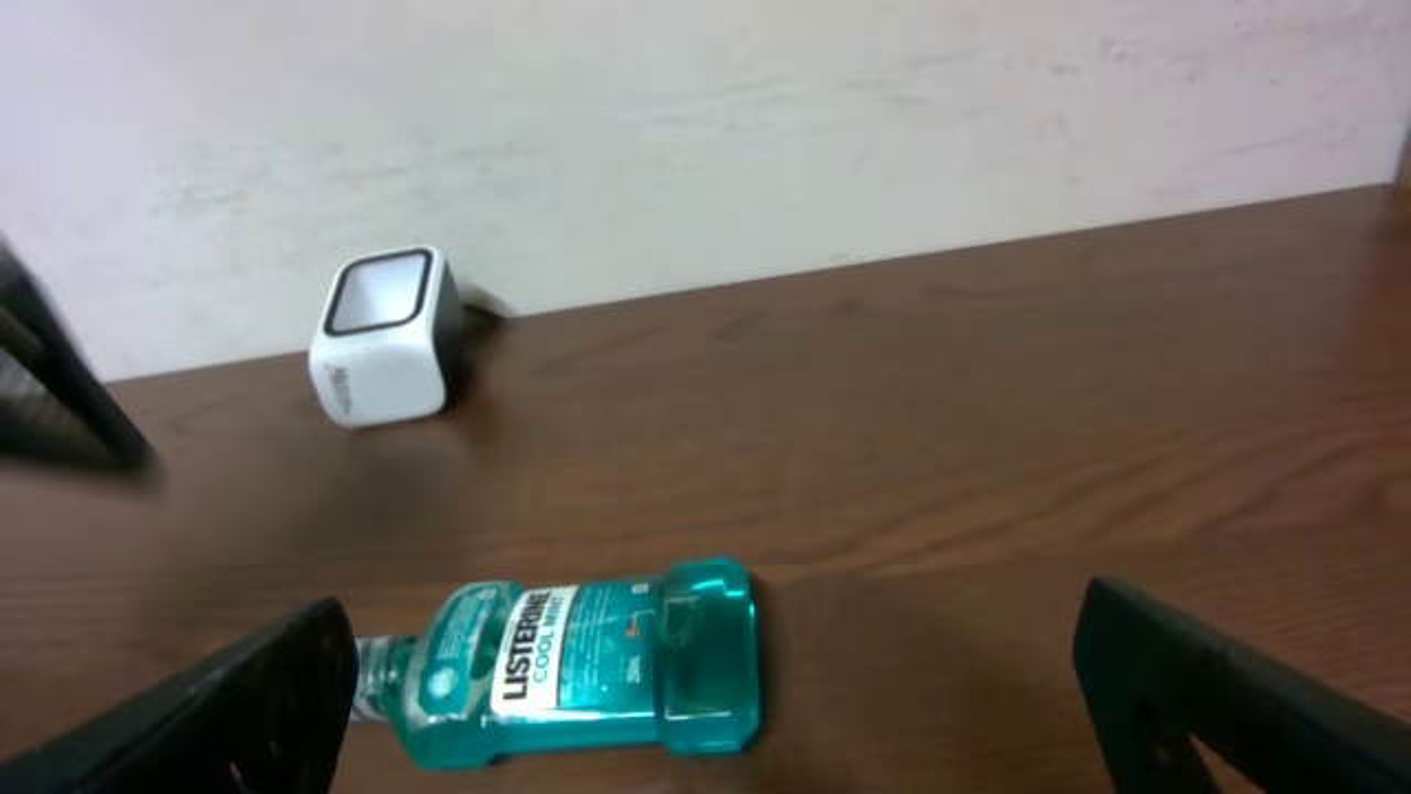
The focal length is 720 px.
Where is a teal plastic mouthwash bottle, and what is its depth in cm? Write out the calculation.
Location: (600, 662)
Edges: (549, 588), (558, 748)
Size in the image = √((558 − 549)² + (748 − 588)²) = 160 px
Real size ≈ 5.9 cm
Depth = focal length × real size / size in the image = 720 × 5.9 / 160 = 26.6 cm
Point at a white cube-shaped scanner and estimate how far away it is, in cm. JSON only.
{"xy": [384, 351], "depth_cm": 46.6}
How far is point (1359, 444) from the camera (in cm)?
33.0
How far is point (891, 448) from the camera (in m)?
0.39
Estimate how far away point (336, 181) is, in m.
0.56
